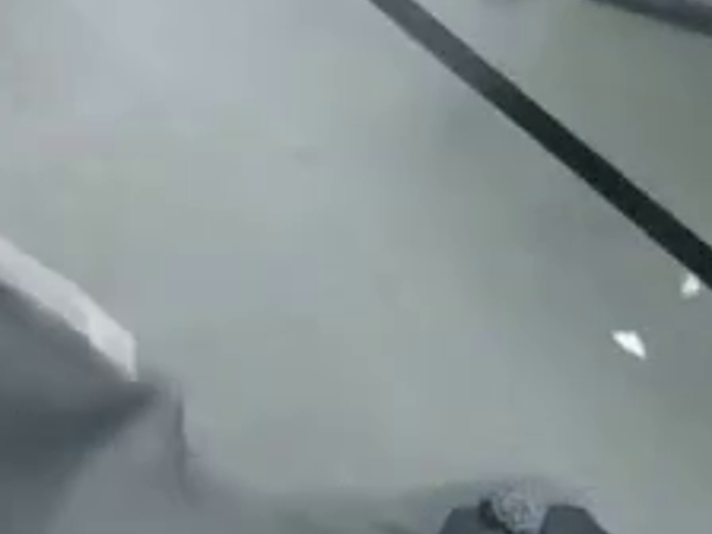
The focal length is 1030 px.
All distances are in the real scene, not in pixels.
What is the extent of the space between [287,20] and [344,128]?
0.28 meters

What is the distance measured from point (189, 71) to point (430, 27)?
0.47 metres

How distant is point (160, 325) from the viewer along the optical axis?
5.213 feet

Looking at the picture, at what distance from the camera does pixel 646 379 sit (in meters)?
1.61

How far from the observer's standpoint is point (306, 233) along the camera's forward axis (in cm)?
171.7

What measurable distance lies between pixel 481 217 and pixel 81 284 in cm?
66.4

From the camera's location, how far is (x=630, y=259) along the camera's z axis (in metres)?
1.75

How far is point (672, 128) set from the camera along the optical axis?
1.93m

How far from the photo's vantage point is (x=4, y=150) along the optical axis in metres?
1.76

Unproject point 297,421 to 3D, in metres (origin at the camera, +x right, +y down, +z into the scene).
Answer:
(-0.085, 0.229, 1.514)

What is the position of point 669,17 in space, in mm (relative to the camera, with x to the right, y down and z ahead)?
(637, -502, 2105)

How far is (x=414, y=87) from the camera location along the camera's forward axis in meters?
1.93

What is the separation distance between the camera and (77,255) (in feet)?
5.41

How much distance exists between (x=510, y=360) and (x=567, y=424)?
0.14 meters

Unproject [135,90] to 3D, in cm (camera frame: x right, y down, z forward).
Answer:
(-38.0, -30.2, 185.7)

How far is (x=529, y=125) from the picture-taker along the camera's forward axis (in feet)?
6.25
